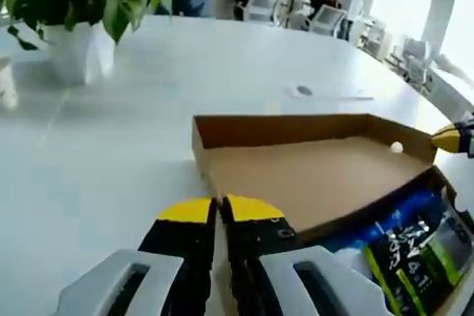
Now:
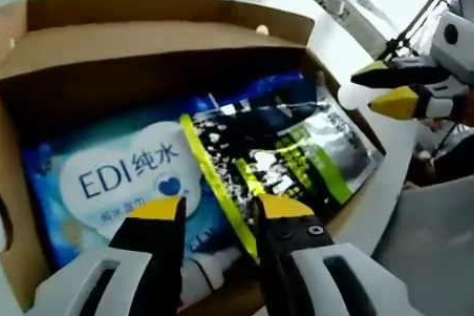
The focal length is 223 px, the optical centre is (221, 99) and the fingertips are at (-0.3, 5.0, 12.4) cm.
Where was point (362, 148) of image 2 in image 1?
[468, 241]
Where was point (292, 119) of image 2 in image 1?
[428, 232]
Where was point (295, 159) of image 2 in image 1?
[430, 261]
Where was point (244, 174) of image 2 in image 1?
[402, 279]
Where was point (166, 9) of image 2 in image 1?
[317, 130]
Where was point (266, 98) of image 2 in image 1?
[411, 217]
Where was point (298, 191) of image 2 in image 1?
[431, 283]
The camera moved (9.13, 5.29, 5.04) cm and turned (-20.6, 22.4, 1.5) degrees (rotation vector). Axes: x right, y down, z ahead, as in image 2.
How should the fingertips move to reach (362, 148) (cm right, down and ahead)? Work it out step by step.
In image 1: (468, 241)
Lens distortion: too large to triangulate
Estimated depth: about 17.5 cm
Right of the camera: about 13.2 cm
Down from the camera: about 4.6 cm
Offset = (right, down, depth) - fingertips = (13.2, 4.6, 17.5) - (-0.3, 5.0, 12.4) = (13.5, -0.4, 5.1) cm
Is that point where the fingertips would close? no
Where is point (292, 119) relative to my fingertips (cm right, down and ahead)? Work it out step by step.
In image 1: (428, 232)
Lens distortion: too large to triangulate
Estimated depth: about 18.6 cm
Right of the camera: about 6.1 cm
Down from the camera: about 1.7 cm
Offset = (right, down, depth) - fingertips = (6.1, 1.7, 18.6) - (-0.3, 5.0, 12.4) = (6.4, -3.3, 6.2) cm
Is that point where the fingertips would close? no
